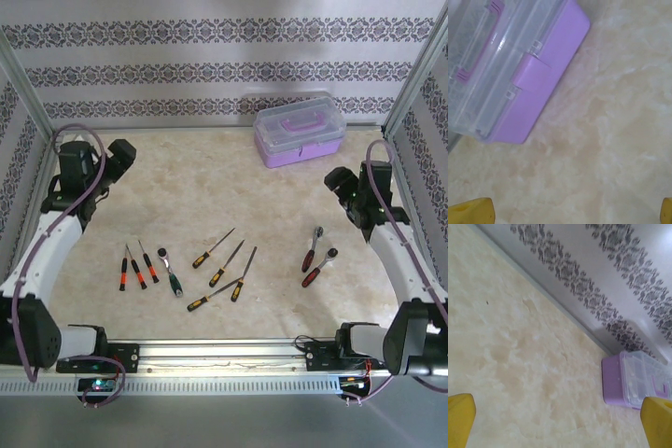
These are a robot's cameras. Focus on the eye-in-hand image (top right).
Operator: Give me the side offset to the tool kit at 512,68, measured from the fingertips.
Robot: left 0.088 metres
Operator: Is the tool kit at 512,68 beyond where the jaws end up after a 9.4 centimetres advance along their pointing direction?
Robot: yep
